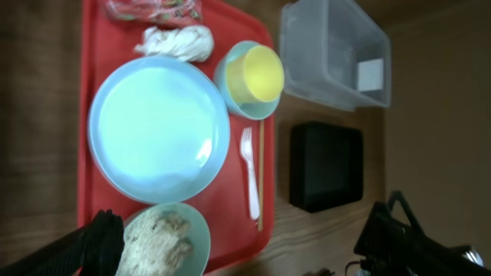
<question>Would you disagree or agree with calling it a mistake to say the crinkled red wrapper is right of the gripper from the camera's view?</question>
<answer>agree</answer>
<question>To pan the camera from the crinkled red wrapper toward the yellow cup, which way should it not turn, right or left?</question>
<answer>left</answer>
